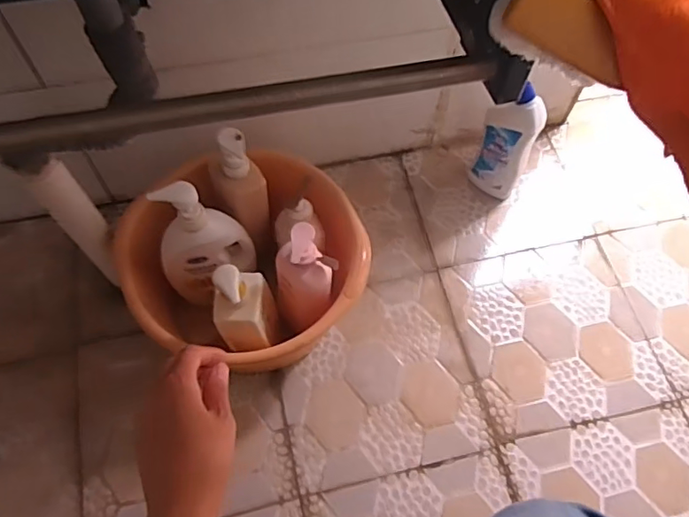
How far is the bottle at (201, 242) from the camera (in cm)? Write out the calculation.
Endpoints: (146, 195), (214, 287)
True size ~ 16.6 cm
Size in the image = sqrt((214 - 146)**2 + (287 - 195)**2) = 114 px
Focal length ~ 550 px
Depth = focal length * true size / size in the image = 550 * 16.6 / 114 = 80.1 cm
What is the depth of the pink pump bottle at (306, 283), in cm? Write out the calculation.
Endpoints: (299, 222), (306, 329)
True size ~ 15.2 cm
Size in the image = sqrt((306 - 299)**2 + (329 - 222)**2) = 107 px
Depth = focal length * true size / size in the image = 550 * 15.2 / 107 = 78.1 cm
